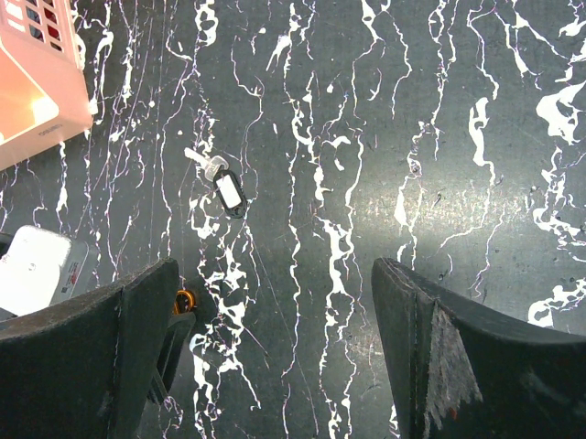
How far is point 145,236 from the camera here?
0.369 m

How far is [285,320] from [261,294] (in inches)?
1.23

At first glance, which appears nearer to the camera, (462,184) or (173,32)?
(462,184)

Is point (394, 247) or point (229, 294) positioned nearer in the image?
point (394, 247)

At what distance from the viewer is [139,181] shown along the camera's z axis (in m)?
0.374

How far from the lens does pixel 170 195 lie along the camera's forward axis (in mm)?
361

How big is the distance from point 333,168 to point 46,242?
21.3cm

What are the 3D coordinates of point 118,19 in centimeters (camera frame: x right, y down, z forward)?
(-19.2, -22.3, 39.1)

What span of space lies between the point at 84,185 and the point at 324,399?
33.5cm

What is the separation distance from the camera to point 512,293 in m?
0.264

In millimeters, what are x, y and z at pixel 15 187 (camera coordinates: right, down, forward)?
(-338, -44, 433)

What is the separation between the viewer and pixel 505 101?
269 millimetres

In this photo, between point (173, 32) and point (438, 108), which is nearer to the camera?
point (438, 108)

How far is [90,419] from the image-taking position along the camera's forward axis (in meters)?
0.081

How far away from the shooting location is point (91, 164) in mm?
395

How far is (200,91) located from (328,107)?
0.133 m

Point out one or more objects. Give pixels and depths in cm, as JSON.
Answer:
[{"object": "keys", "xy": [226, 188], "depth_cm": 33.8}]

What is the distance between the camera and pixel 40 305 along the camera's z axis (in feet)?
0.612
